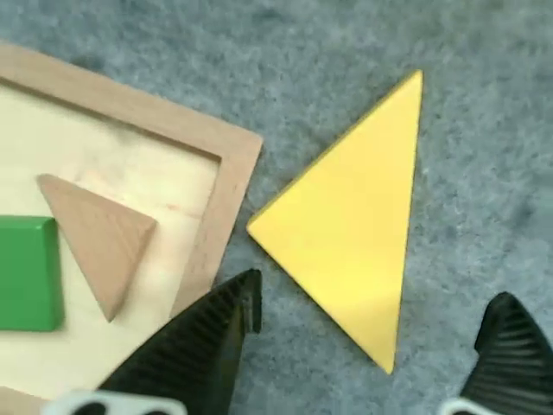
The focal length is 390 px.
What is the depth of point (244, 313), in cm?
11.0
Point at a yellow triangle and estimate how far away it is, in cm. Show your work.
Position in the image: (354, 226)
Opposite edges: (263, 207), (408, 222)
Size in the image = sqrt((408 - 263)^2 + (222 - 207)^2) = 146 px
Real size ≈ 4.4 cm
Depth = focal length * real size / size in the image = 390 * 4.4 / 146 = 11.8 cm
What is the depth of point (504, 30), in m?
0.12
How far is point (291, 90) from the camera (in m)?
0.12
